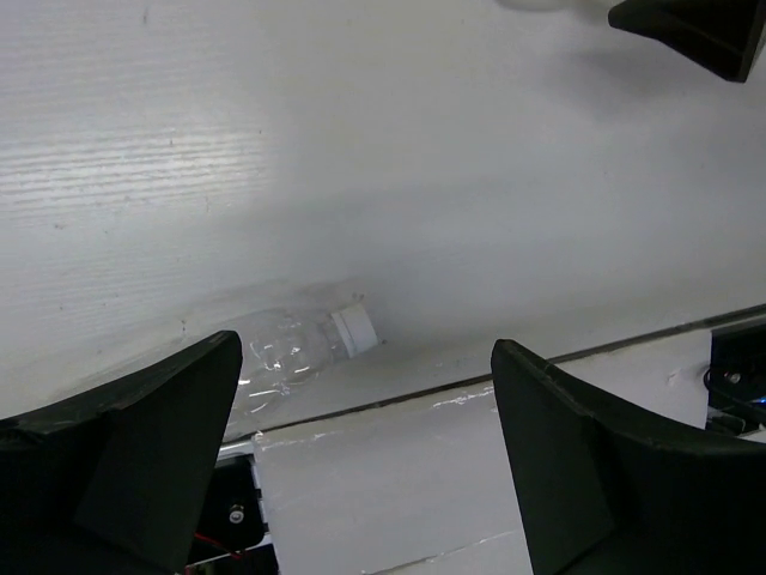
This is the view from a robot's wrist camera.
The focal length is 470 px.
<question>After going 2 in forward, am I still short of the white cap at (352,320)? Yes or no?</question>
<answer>Yes.</answer>
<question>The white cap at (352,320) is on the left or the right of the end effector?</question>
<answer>Left for the white cap at (352,320).</answer>
